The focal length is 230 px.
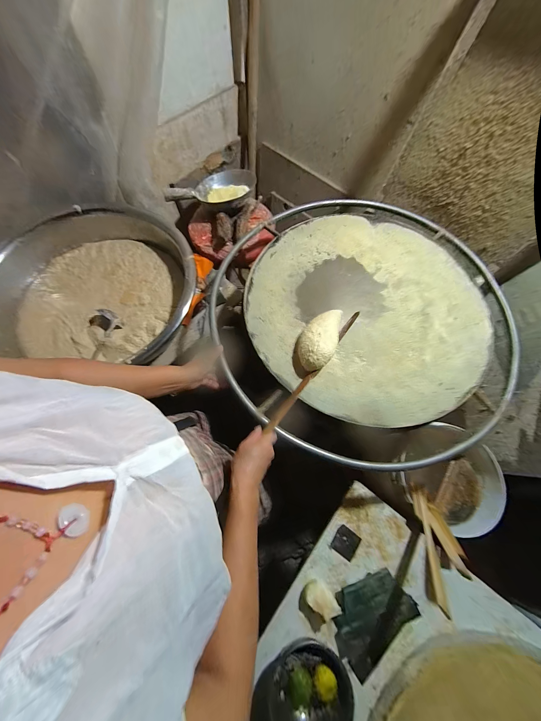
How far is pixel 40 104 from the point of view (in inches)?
23.46

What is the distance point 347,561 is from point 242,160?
1526mm

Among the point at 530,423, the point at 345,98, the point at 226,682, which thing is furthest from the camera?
the point at 345,98

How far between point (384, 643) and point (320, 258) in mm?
957

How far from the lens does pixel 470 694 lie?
19.76 inches

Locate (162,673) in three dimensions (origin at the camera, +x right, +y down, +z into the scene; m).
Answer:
(-0.077, 0.224, 0.167)

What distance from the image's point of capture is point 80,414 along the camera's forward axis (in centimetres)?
21.4

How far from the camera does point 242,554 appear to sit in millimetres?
340

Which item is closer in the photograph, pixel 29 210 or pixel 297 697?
pixel 297 697

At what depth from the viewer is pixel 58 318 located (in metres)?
0.707

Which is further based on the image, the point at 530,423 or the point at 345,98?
the point at 345,98

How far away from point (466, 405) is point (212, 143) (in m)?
1.459

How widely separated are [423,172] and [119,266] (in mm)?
1058

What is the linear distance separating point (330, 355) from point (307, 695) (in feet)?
2.246

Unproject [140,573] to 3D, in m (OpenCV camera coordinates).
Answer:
(-0.094, 0.155, 0.169)

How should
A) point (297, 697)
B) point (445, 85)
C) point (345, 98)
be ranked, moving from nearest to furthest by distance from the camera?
point (297, 697)
point (445, 85)
point (345, 98)

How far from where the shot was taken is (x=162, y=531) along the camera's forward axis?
19.9cm

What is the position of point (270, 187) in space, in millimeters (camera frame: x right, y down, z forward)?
(-1, -880, 1188)

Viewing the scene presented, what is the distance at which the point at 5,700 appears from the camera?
0.315ft

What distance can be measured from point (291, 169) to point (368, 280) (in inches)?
31.52

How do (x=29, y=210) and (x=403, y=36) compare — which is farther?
(x=29, y=210)

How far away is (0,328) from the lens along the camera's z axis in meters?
0.697

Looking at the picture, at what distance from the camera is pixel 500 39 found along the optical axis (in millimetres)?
522
